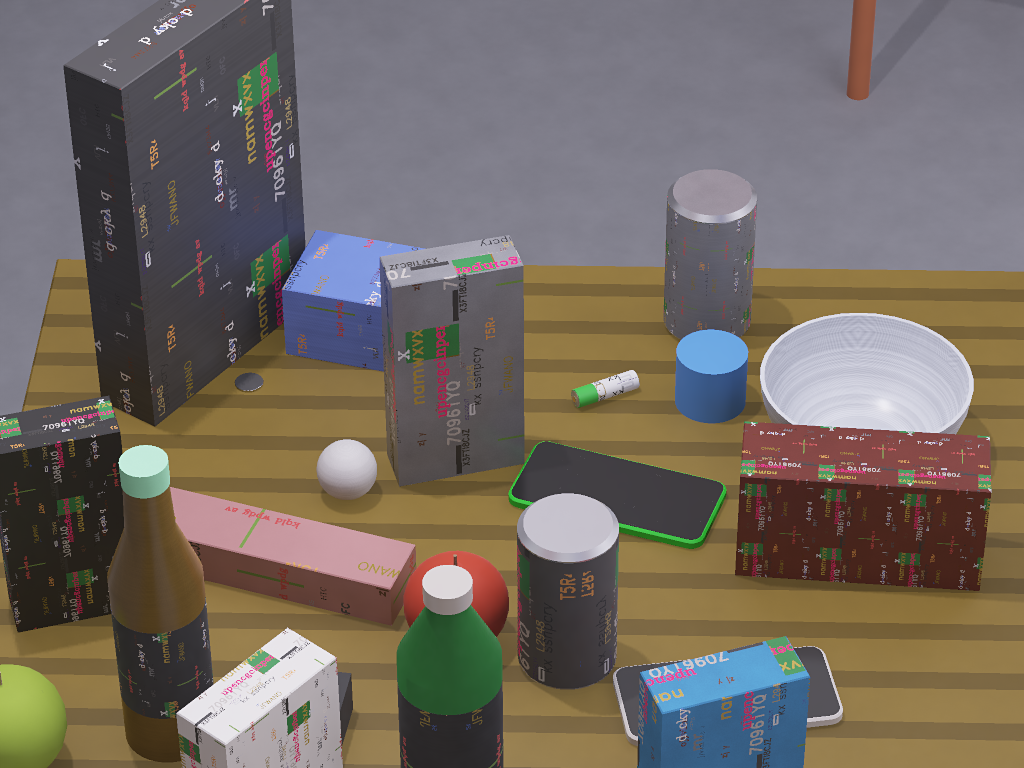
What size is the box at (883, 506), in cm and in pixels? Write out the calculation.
True span ≈ 16.7 cm
Edges: (739, 498), (988, 513)
Span in the image = sqrt((988 - 739)^2 + (513 - 498)^2) = 249 px
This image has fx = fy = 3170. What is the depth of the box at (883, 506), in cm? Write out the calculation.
Depth = focal length * true span / span in the image = 3170 * 16.7 / 249 = 212.6 cm
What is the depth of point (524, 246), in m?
3.71
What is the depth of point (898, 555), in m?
2.16
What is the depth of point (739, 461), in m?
2.28
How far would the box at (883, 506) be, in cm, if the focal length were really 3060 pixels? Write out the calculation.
Depth = focal length * true span / span in the image = 3060 * 16.7 / 249 = 205.2 cm
